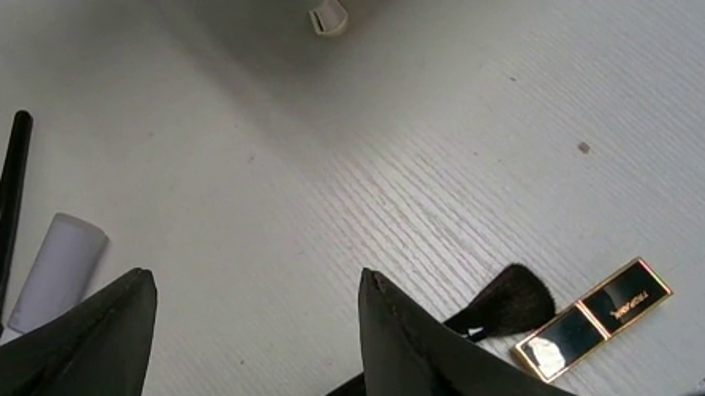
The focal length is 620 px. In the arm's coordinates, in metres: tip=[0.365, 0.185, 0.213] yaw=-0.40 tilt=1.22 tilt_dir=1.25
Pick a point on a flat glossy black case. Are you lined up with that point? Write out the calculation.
Flat glossy black case: at (593, 319)
Where the gripper would land if it went straight down: (346, 362)
Error right in the picture ≈ 0.121 m
Error up in the picture ≈ 0.016 m
Picture right, in the arm's axes = (cos(yaw), sin(yaw)) = (cos(-0.40), sin(-0.40)) = (0.921, -0.389)
Picture up, in the arm's axes = (-sin(yaw), cos(yaw)) = (0.389, 0.921)
Move = error right × picture right + error up × picture up = 0.121 × (0.921, -0.389) + 0.016 × (0.389, 0.921) = (0.118, -0.032) m
Goal = tip + move = (0.365, 0.185) + (0.118, -0.032) = (0.483, 0.153) m
Length of the move = √(0.118² + (-0.032)²) = 0.122 m
Lined up (within 0.02 m)? 0.122 ≥ 0.02, so no
